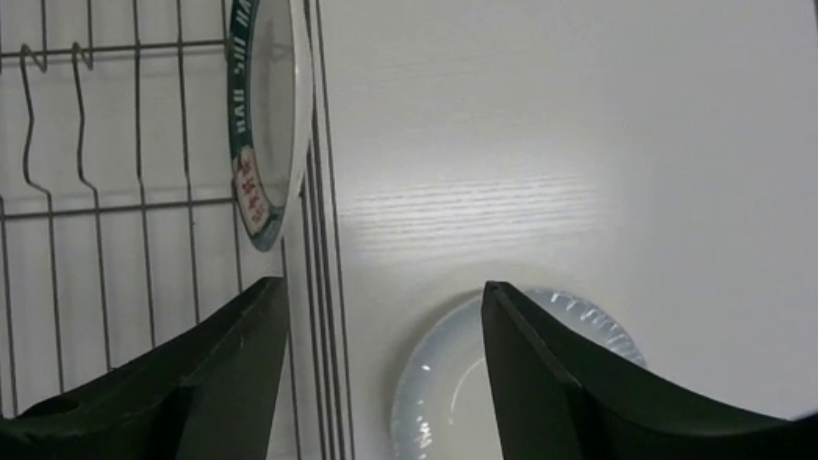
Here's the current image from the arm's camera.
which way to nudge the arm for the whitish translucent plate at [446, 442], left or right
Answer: Right.
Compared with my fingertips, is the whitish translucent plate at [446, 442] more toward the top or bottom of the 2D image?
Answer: Bottom.
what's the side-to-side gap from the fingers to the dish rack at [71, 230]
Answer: Left 21.6 centimeters.
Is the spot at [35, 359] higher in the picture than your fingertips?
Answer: No.
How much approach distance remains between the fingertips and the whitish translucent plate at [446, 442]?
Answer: Roughly 7.7 centimeters.
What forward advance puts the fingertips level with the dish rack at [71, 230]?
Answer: Roughly 18.4 centimeters.
